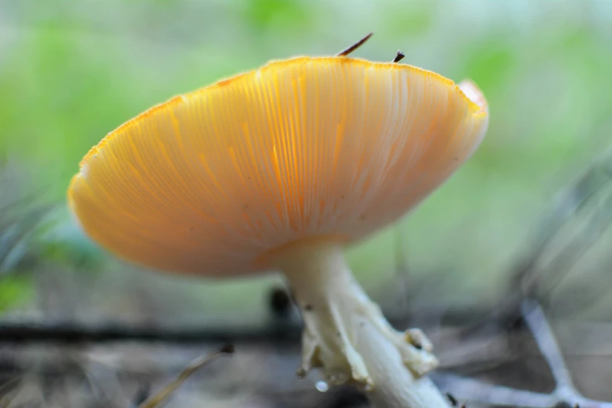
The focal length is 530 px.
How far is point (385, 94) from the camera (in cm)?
9.8
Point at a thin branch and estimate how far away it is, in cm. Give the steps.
Position in the image: (547, 343)
Edge pixels: (526, 300), (568, 388)
Apparent size = √((568 - 526)² + (388 - 300)²) = 98 px
True size ≈ 3.1 cm
Distance = focal length × true size / apparent size = 530 × 3.1 / 98 = 16.8 cm
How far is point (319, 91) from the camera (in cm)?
9.5
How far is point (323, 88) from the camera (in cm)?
9.4
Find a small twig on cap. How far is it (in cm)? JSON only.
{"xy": [354, 46], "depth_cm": 11.7}
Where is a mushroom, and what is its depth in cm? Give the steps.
Position in the image: (290, 193)
Edge pixels: (84, 159), (412, 209)
Apparent size = √((412 - 84)² + (209 - 159)²) = 332 px
True size ≈ 7.0 cm
Distance = focal length × true size / apparent size = 530 × 7.0 / 332 = 11.2 cm
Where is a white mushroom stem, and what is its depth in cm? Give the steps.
Position in the image: (354, 331)
Edge pixels: (282, 249), (423, 407)
Apparent size = √((423 - 282)² + (407 - 249)²) = 212 px
True size ≈ 5.2 cm
Distance = focal length × true size / apparent size = 530 × 5.2 / 212 = 13.0 cm
